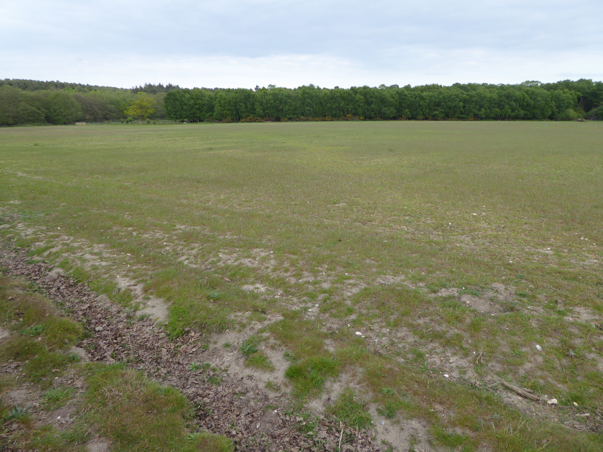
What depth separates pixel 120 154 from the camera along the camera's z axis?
1185 inches

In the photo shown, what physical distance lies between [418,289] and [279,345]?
3.30 m

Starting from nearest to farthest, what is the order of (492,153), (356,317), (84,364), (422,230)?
(84,364), (356,317), (422,230), (492,153)

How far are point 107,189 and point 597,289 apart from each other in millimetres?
18711

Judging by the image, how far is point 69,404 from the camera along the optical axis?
4.52 metres

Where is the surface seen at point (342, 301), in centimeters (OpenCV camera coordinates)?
(83, 153, 689)

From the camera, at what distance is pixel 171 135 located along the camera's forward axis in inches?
2105

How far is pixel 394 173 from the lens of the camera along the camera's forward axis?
21172 millimetres

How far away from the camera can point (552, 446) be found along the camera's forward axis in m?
3.92

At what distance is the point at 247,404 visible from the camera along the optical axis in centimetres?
465

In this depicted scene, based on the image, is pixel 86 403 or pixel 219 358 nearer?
pixel 86 403

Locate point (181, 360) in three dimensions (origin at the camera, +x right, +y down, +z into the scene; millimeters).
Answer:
(-1967, 2194, 5539)

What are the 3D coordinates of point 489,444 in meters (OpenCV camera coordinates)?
(2.20, 2.56, 3.97)

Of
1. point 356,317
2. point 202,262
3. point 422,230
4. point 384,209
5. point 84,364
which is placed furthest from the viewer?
point 384,209

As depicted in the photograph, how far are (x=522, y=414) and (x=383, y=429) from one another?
5.96 ft

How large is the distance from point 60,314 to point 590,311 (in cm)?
1012

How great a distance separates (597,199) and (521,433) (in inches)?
568

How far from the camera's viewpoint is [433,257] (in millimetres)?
8852

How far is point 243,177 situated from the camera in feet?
65.1

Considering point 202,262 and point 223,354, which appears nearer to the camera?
point 223,354

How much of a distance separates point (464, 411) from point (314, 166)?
20427 millimetres

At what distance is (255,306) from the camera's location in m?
6.67
